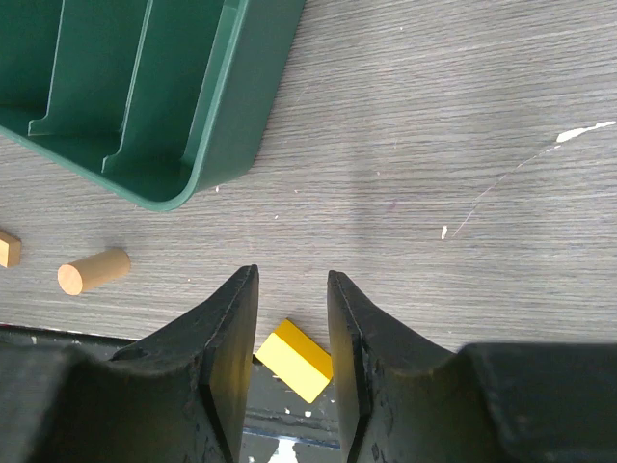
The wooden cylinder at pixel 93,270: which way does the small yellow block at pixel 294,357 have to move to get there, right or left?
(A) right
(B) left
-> (B) left
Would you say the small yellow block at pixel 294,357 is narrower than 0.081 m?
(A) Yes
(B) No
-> (A) Yes
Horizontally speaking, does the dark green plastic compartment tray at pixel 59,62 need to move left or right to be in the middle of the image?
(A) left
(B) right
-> (B) right
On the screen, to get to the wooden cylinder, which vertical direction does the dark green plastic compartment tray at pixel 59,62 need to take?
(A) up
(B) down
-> (B) down
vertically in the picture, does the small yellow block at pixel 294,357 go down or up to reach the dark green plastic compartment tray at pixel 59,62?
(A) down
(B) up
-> (B) up
